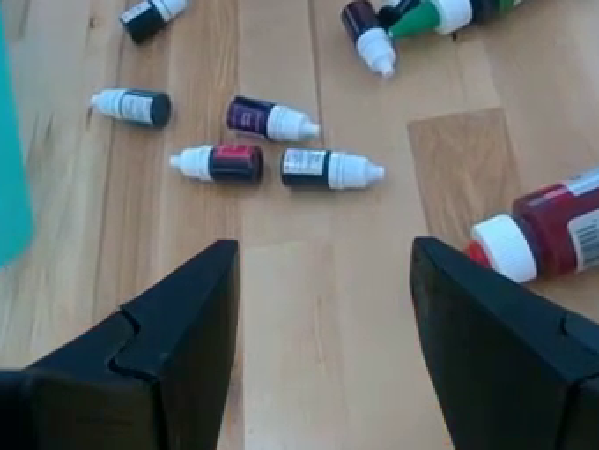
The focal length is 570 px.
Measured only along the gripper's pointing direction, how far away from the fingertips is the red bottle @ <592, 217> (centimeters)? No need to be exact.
10 centimeters
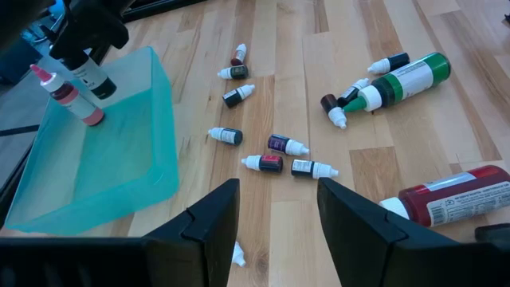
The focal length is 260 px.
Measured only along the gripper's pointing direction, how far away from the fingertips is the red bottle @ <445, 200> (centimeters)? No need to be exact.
8 centimeters
